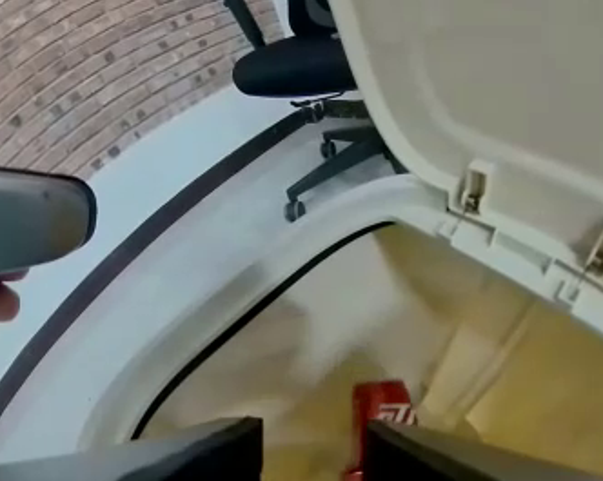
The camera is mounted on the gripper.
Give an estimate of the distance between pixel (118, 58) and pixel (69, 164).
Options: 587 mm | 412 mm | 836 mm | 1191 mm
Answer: 412 mm
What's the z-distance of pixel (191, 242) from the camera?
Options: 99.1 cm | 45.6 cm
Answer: 99.1 cm
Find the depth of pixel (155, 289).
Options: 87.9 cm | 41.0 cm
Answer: 87.9 cm
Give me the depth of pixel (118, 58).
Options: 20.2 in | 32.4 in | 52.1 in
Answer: 32.4 in
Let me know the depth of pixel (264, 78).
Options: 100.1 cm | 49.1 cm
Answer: 49.1 cm
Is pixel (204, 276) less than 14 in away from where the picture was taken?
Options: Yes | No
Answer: No
